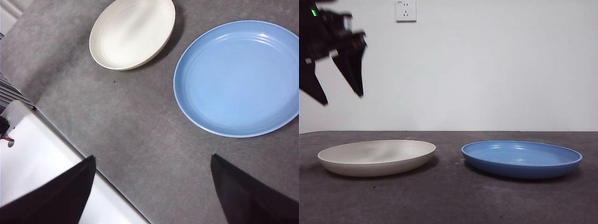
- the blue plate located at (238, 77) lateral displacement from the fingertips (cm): right by 13.8
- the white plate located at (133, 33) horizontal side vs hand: left
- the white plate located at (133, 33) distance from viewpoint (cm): 46.0
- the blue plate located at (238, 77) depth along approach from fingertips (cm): 23.7
